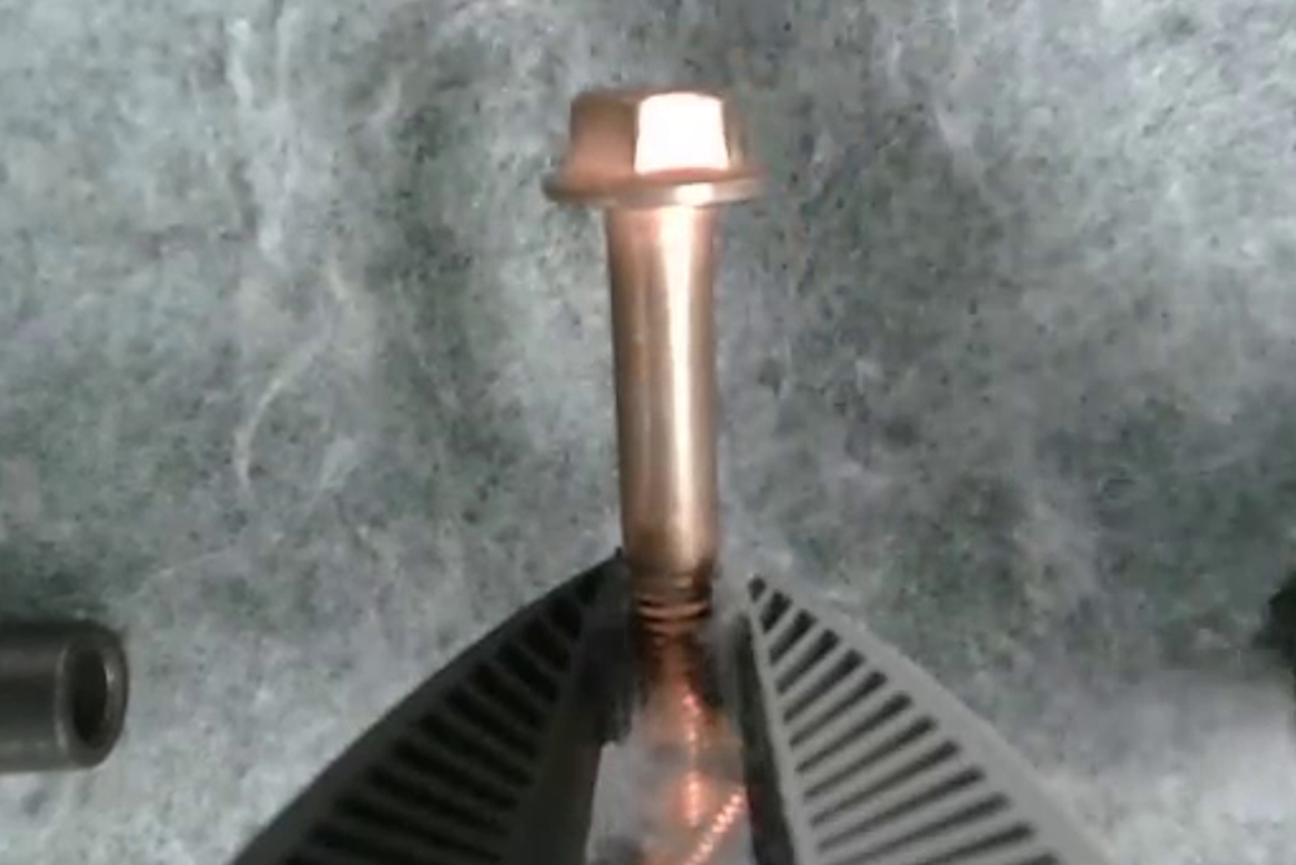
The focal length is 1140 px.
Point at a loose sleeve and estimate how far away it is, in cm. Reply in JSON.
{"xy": [3, 696], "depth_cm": 13.3}
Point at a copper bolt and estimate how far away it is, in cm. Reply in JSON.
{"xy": [665, 379], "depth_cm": 10.5}
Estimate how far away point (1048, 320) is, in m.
0.15
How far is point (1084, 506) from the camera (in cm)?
15.2
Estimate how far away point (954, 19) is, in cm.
14.6
